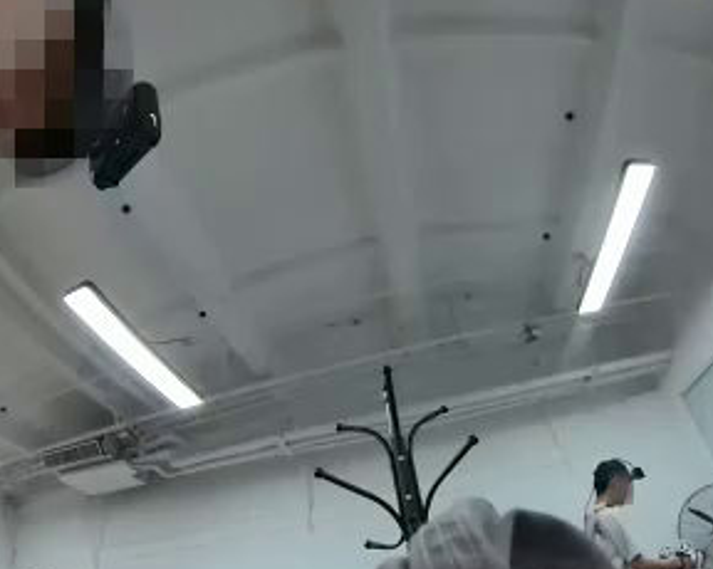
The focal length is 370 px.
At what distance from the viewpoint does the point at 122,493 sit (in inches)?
146.43

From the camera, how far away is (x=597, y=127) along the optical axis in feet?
8.46

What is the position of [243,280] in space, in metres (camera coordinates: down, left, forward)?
(-0.052, 0.960, 3.318)

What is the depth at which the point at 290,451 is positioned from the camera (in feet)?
10.49

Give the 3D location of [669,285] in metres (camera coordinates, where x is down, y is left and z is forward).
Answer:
(-0.191, -3.031, 2.935)

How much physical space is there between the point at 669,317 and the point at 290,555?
4.53m

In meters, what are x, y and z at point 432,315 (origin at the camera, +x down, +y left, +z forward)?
(0.303, -0.772, 3.840)

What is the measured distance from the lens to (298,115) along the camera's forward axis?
2552 millimetres

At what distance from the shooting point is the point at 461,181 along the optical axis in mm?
2918

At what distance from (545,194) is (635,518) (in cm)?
304.5

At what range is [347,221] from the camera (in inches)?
122.12

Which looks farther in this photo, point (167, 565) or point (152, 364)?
point (167, 565)

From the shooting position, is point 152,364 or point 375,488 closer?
point 152,364

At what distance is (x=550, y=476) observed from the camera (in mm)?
2761

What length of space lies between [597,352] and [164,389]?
4002 millimetres

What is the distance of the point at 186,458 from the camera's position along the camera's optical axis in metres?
3.36

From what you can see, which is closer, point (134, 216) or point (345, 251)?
point (134, 216)

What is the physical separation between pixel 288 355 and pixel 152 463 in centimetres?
177.6

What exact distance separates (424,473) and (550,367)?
1702 mm

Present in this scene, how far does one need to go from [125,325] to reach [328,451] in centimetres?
225.2

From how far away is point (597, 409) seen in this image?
3.12m
